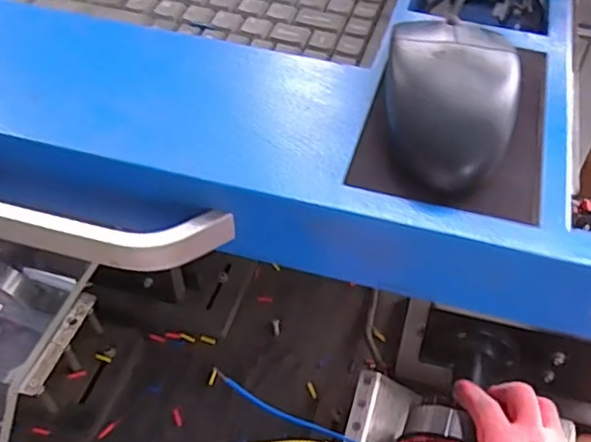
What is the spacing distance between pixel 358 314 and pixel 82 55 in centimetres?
40.2

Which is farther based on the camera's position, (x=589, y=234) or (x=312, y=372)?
(x=312, y=372)

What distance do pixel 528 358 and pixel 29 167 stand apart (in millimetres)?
411

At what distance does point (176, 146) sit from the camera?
0.916ft

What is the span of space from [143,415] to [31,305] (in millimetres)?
150

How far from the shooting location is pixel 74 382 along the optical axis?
578 millimetres

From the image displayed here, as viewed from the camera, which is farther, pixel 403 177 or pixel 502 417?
pixel 502 417

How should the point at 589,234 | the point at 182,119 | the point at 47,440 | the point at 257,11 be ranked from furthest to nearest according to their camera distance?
the point at 47,440 > the point at 257,11 > the point at 182,119 > the point at 589,234

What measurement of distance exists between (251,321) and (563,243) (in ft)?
1.434

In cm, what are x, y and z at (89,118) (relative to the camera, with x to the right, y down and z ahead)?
(-9.3, -4.7, 28.5)

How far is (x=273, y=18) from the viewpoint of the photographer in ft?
1.216

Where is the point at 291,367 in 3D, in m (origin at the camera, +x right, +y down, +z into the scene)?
(-0.003, 0.141, 0.602)

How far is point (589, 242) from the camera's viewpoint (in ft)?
0.773

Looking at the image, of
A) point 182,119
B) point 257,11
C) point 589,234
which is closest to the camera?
point 589,234

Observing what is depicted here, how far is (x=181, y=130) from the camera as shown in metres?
0.288

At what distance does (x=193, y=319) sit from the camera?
63.1cm

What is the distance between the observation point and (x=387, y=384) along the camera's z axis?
0.526 m

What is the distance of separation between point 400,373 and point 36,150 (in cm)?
39.3

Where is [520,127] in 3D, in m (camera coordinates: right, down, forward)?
(0.106, -0.044, 0.278)

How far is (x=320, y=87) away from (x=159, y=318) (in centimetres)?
37.8

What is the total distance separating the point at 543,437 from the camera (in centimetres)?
38.5

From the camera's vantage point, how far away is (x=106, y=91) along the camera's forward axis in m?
0.303

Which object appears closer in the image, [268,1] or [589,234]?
[589,234]
